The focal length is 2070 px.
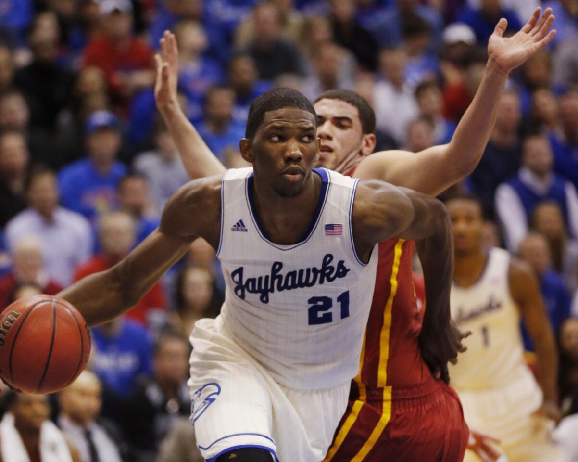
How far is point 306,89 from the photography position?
2128cm

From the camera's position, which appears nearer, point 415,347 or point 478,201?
point 415,347

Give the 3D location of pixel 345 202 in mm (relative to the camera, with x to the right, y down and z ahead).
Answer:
(225, -112, 8250)

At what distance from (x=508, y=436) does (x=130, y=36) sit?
9389mm

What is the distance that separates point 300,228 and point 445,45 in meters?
16.4

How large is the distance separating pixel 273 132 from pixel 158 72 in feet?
9.61

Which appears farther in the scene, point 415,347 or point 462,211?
point 462,211

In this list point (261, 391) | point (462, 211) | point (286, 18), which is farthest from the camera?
point (286, 18)

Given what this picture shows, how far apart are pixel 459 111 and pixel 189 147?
40.2ft

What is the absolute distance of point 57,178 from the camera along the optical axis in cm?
1844

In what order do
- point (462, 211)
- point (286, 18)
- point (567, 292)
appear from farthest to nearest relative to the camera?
point (286, 18), point (567, 292), point (462, 211)

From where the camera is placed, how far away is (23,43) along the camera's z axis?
70.7 feet

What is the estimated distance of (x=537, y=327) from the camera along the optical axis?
13.9 meters

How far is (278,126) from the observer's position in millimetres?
7926

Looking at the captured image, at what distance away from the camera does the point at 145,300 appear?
16.8 m

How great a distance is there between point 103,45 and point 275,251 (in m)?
12.6

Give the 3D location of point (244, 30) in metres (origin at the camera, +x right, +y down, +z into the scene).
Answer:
(-0.48, -2.16, 22.30)

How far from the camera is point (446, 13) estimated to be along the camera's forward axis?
27187mm

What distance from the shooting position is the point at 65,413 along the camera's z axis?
1397 cm

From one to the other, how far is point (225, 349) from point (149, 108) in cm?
1122

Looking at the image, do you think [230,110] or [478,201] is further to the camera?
[230,110]

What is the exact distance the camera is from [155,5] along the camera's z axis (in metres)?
23.7

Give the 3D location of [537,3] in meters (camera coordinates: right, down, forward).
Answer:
(3.26, -2.99, 27.19)
